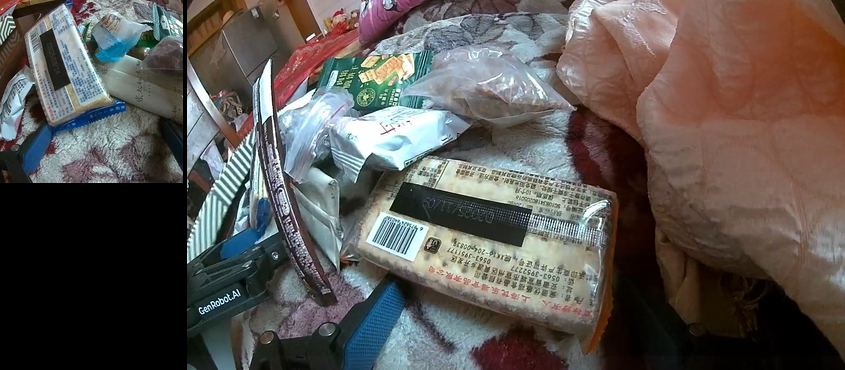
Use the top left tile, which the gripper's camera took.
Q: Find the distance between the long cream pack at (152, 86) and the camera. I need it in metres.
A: It's roughly 0.095 metres from the lens.
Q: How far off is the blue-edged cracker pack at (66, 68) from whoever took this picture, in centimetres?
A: Approximately 9.5 centimetres.
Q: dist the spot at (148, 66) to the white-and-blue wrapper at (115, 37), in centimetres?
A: About 3.5 centimetres.
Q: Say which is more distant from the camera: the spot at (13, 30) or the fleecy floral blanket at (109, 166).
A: Probably the spot at (13, 30).
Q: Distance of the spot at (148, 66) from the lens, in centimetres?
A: The spot at (148, 66) sits about 8.9 centimetres away.
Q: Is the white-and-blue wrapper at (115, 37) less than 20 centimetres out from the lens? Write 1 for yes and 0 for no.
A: 1
